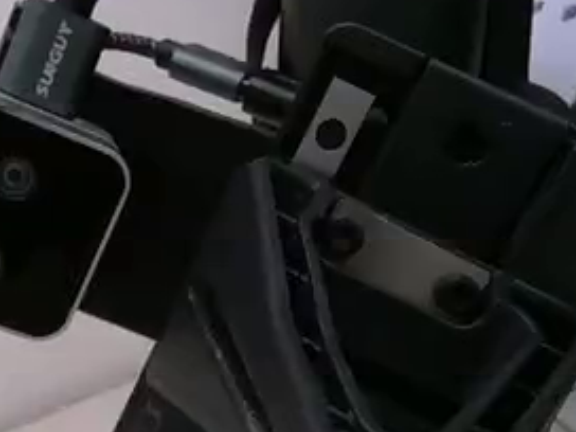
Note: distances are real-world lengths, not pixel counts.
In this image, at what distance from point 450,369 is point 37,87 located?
8.7 cm

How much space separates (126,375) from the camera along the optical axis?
37.76 inches

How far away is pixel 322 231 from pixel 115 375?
86.8 centimetres

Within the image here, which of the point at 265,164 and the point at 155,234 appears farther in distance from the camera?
the point at 155,234

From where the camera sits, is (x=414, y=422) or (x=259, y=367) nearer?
(x=259, y=367)

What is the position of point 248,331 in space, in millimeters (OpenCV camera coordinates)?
(-5, 15, 110)

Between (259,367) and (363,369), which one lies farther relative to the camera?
(363,369)

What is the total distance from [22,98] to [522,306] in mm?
93

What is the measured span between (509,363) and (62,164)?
0.268 feet

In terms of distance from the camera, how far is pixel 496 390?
0.361 ft

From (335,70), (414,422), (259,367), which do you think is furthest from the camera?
(335,70)

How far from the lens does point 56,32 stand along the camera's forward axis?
150 millimetres

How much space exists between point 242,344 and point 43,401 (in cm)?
89.8

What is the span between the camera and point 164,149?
16.1 cm

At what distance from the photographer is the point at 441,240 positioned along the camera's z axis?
0.145m

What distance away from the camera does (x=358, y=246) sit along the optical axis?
0.139m

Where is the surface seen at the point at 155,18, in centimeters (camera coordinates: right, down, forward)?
(-13.6, -19.9, 85.4)

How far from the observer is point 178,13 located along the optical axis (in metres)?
0.860

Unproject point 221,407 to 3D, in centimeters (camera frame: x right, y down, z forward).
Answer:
(-0.9, 2.6, 11.0)

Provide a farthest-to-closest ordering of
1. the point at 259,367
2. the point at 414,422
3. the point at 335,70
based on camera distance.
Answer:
the point at 335,70
the point at 414,422
the point at 259,367

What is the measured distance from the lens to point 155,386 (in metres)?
0.143

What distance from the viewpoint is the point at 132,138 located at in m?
0.160

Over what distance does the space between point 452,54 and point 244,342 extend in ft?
0.463
